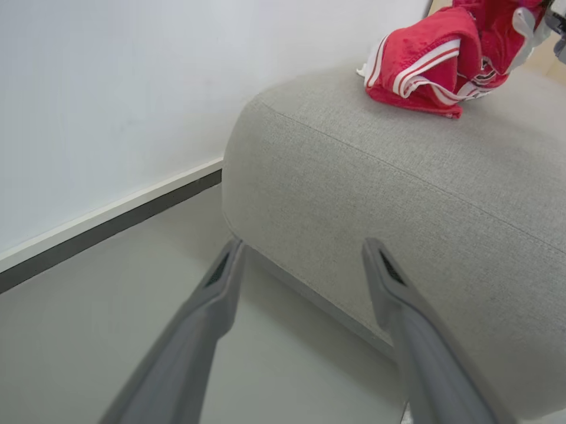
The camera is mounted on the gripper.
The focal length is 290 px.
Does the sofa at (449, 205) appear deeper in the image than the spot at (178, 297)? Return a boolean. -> False
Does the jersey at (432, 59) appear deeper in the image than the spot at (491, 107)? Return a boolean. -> False
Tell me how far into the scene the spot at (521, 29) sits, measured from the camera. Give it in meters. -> 0.324 m.
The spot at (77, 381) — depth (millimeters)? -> 387 mm.
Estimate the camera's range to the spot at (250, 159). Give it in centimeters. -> 40.0 cm.
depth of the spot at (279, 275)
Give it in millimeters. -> 492 mm.
